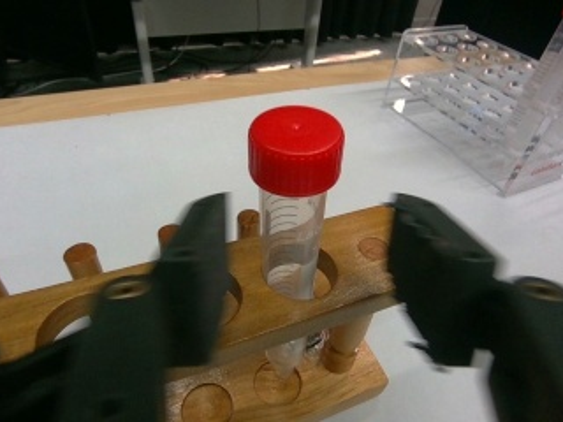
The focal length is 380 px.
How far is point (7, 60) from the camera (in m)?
1.693
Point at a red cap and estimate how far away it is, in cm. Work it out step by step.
Pixel: (296, 134)
Edges: (248, 151), (342, 151)
Size in pixels = 342 - 248 = 94 px
Actual size ~ 1.6 cm
Distance = focal length * actual size / size in pixels = 380 * 1.6 / 94 = 6.5 cm
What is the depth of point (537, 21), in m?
1.132
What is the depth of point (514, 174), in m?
0.280
